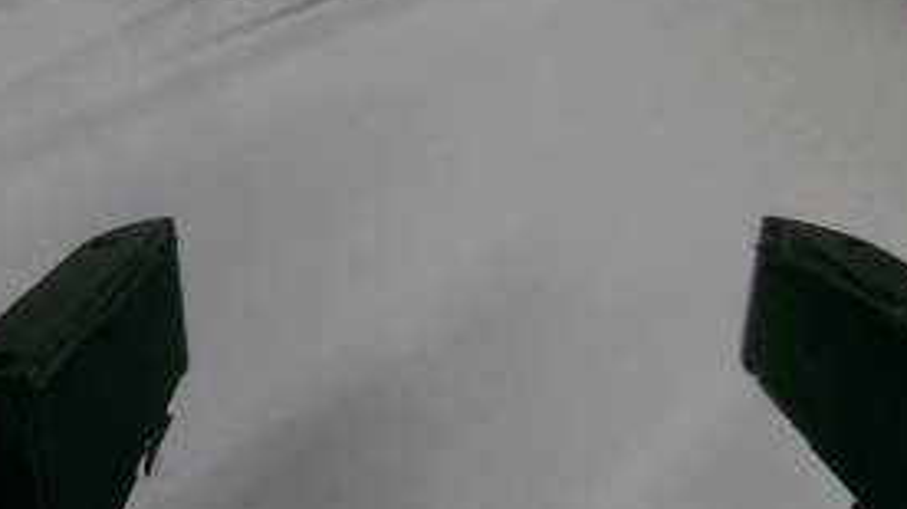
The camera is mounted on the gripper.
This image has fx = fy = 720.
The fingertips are 4.3 cm off the tabletop.
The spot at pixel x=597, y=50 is 0.0 cm above the tabletop.
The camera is 13.7 cm above the tabletop.
